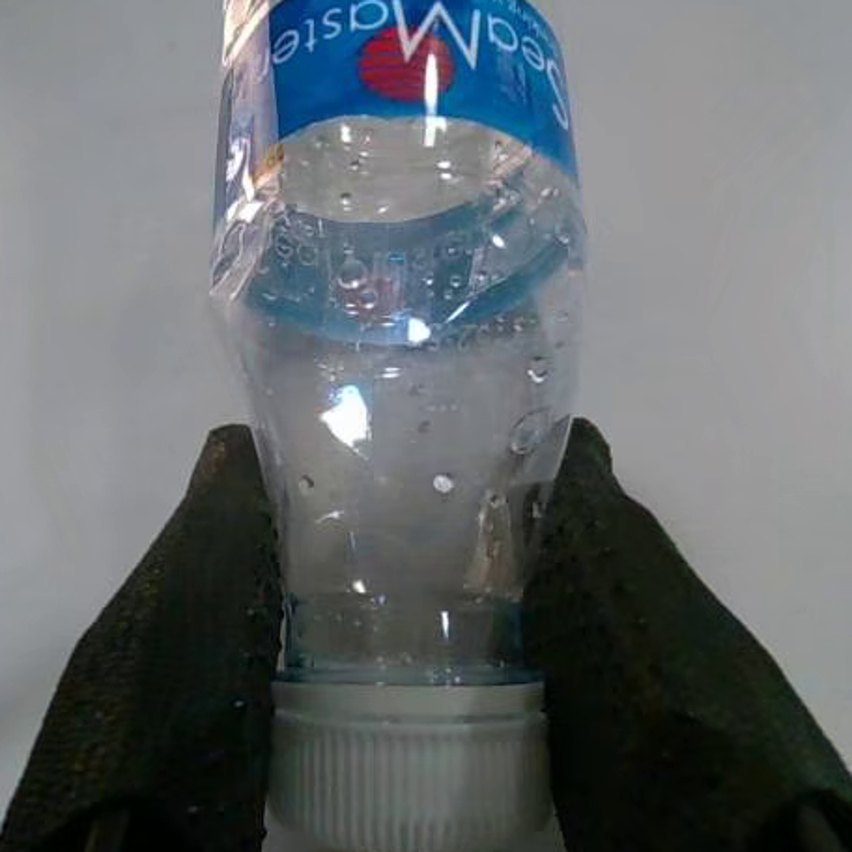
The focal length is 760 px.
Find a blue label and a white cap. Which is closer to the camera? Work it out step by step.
Blue label: pixel (383, 40), depth: about 8.8 cm
White cap: pixel (391, 772), depth: about 6.8 cm
Compare the depths: 6.8 < 8.8
Closer to the camera: white cap
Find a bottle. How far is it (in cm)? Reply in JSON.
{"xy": [395, 712], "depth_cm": 6.9}
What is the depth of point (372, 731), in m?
0.07
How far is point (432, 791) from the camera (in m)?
0.07
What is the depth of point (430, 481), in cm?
7.9
